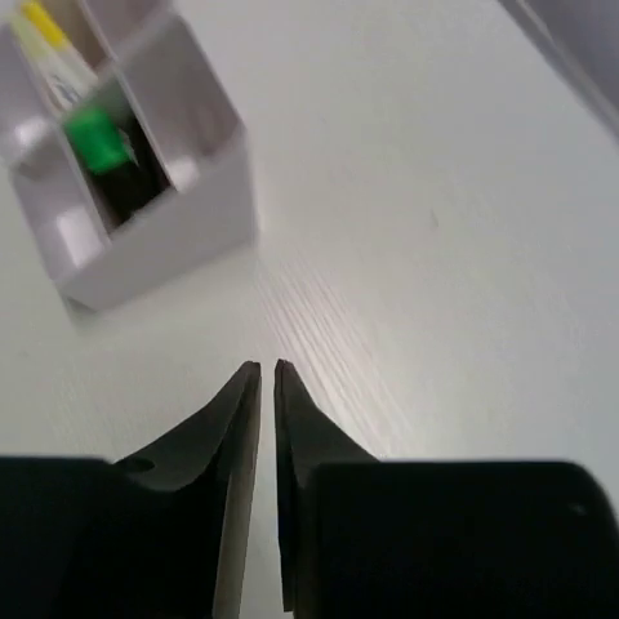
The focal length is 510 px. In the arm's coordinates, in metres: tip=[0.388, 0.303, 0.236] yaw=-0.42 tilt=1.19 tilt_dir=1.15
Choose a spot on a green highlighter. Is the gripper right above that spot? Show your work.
Green highlighter: at (127, 187)
Going straight down, the gripper lands at: (281, 433)
Offset right in the image ≈ -0.103 m
Offset up in the image ≈ 0.152 m
Image right, in the arm's axes = (cos(yaw), sin(yaw)) = (cos(-0.42), sin(-0.42)) = (0.913, -0.408)
Image up, in the arm's axes = (-sin(yaw), cos(yaw)) = (0.408, 0.913)
Move = offset right × image right + offset up × image up = -0.103 × (0.913, -0.408) + 0.152 × (0.408, 0.913) = (-0.032, 0.181) m
Goal = tip + move = (0.388, 0.303) + (-0.032, 0.181) = (0.356, 0.484) m
Distance to move = √((-0.032)² + 0.181²) = 0.184 m
Lined up (within 0.02 m)? 0.184 ≥ 0.02, so no
